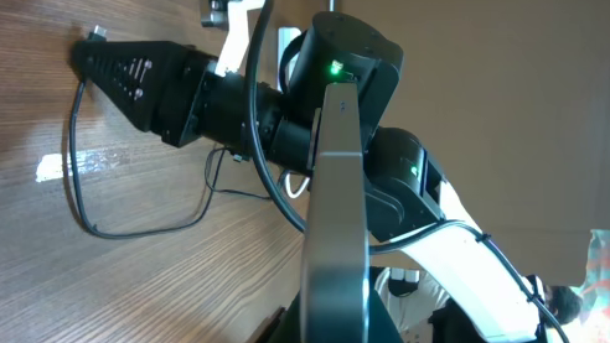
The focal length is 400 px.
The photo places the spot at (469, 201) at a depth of 39 inches.
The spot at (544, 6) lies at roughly 35 inches from the camera.
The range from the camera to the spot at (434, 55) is 38 inches.
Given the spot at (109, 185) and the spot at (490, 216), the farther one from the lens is the spot at (490, 216).
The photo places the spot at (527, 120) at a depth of 36 inches.
